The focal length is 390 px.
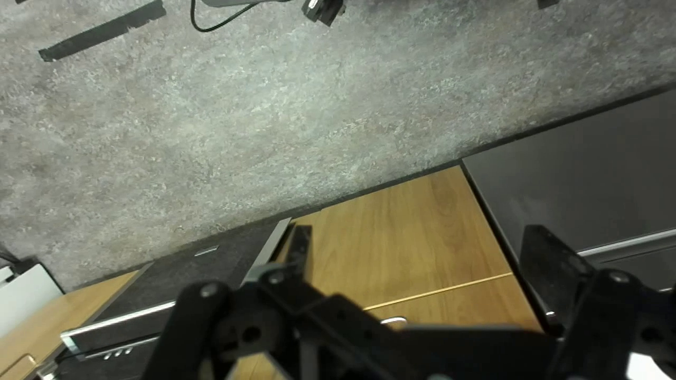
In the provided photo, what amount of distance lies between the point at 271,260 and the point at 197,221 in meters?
0.58

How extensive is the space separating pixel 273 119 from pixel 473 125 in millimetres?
649

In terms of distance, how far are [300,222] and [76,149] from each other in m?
0.92

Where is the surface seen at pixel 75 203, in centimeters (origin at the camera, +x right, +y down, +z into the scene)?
(-104.2, 5.1, 153.3)

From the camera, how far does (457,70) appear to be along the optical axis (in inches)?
45.83

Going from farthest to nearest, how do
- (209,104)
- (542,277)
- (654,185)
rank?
(209,104) → (654,185) → (542,277)

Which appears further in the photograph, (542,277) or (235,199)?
(235,199)

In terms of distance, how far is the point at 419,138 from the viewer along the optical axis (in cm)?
125.3

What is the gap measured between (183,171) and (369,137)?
2.266ft

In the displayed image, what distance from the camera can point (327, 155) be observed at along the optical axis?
4.321 ft

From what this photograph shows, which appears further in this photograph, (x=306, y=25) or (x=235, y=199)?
(x=235, y=199)

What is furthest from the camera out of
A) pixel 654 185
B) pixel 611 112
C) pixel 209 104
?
pixel 209 104

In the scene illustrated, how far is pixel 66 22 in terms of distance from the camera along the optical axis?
127.6cm

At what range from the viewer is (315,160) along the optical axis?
4.356ft

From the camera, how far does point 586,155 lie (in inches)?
33.61

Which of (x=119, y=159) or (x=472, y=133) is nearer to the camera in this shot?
(x=472, y=133)

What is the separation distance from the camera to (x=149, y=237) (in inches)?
60.78

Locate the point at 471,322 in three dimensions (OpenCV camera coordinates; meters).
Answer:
(0.190, 0.190, 0.557)

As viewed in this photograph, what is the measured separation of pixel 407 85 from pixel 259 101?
1.593ft

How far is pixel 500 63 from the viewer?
3.747ft

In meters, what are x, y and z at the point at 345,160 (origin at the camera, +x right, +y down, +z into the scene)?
(0.019, -0.102, 1.315)

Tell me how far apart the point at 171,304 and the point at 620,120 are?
3.829 ft

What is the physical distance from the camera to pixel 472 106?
119.6 cm
